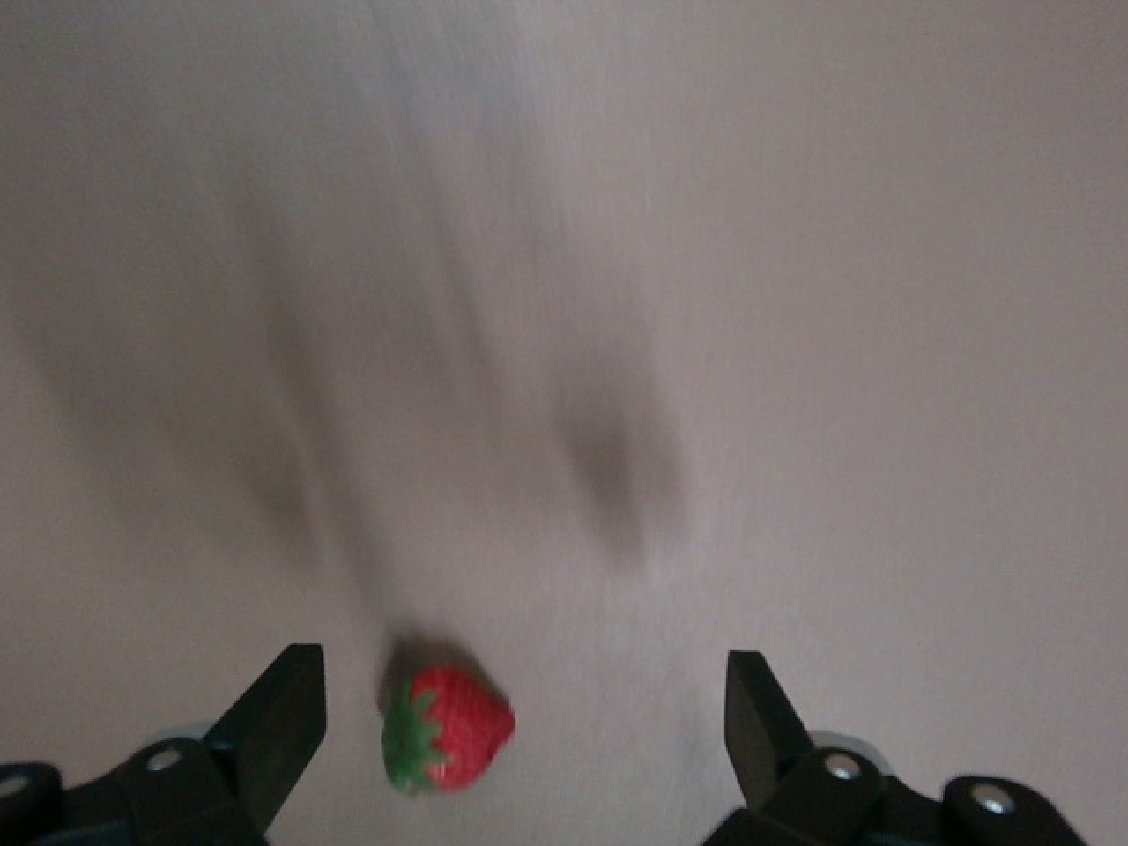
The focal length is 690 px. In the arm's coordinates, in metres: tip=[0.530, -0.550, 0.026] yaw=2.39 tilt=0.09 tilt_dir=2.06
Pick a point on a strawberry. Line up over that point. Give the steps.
Strawberry: pixel (448, 727)
Where the gripper would land: (523, 633)
Gap right in the image ≈ -0.020 m
Gap up in the image ≈ -0.016 m
Image right, in the arm's axes = (cos(yaw), sin(yaw)) = (cos(2.39), sin(2.39)) = (-0.731, 0.683)
Image up, in the arm's axes = (-sin(yaw), cos(yaw)) = (-0.683, -0.731)
Move = gap right * image right + gap up * image up = -0.020 * (-0.731, 0.683) + (-0.016) * (-0.683, -0.731) = (0.026, -0.002) m
Goal = tip + move = (0.530, -0.550) + (0.026, -0.002) = (0.556, -0.552) m
Length of the move = sqrt(0.026^2 + (-0.002)^2) = 0.026 m
Lined up already (within 0.02 m)? 0.026 >= 0.02, so no
